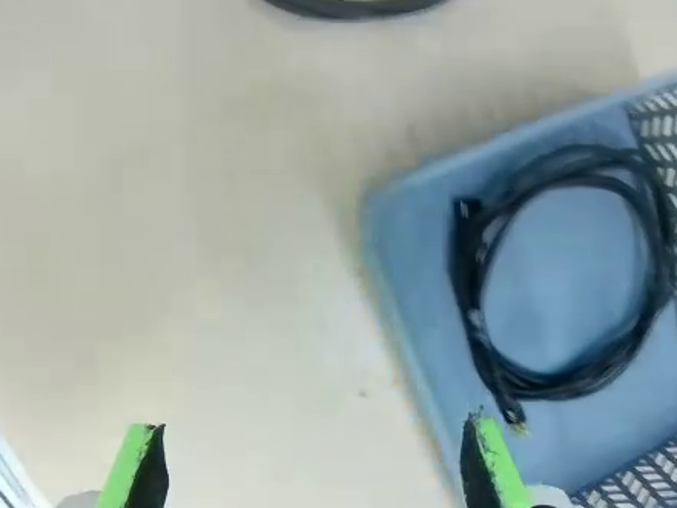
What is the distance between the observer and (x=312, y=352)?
35.4 cm

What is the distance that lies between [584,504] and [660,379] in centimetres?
11.4

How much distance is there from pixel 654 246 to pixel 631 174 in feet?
0.173

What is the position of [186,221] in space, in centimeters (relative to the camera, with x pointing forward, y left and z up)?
(33.1, 9.3, 2.0)

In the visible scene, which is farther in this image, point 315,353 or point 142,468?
point 315,353

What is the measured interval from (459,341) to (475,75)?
17.1cm

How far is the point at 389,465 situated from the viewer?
0.375m

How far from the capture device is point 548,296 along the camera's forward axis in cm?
35.6

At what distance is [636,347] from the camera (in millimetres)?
349

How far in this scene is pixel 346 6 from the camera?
0.306 m

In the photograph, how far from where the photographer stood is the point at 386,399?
364 mm

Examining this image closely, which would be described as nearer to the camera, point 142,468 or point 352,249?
point 142,468

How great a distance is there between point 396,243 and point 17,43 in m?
0.277

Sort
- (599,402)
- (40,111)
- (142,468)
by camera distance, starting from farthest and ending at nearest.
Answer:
(599,402) > (40,111) > (142,468)

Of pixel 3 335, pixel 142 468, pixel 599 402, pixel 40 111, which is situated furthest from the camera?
pixel 599 402

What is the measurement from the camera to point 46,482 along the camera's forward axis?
0.356m

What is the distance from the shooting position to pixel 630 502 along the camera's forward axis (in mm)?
347

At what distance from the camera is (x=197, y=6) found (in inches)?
12.05

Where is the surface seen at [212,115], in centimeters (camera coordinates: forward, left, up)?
(32.0, 7.5, 8.3)

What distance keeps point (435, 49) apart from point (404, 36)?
0.068 feet

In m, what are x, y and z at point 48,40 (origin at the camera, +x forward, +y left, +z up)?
(0.300, 0.181, 0.137)

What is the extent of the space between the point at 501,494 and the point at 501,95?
0.933 feet
